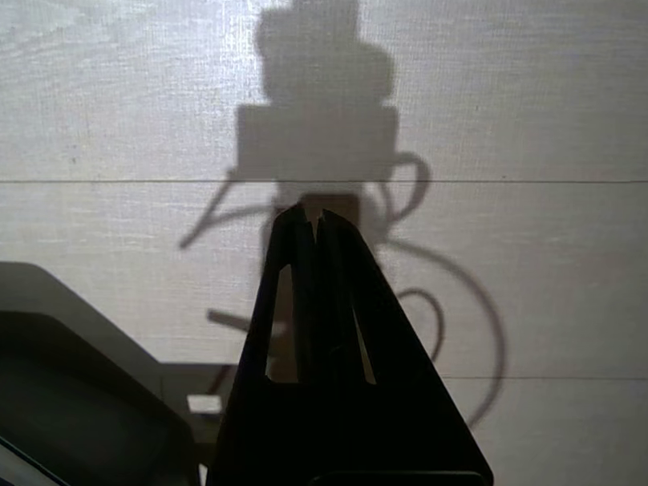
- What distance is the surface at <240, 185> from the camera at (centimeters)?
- Around 43.2 centimeters.
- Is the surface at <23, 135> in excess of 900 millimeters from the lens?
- No.
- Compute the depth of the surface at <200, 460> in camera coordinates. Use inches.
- Around 21.0 inches.
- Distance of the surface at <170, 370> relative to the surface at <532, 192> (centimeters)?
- Around 36.8 centimeters.
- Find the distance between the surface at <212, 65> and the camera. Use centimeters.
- Around 39.6 centimeters.
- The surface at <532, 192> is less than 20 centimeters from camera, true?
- No.
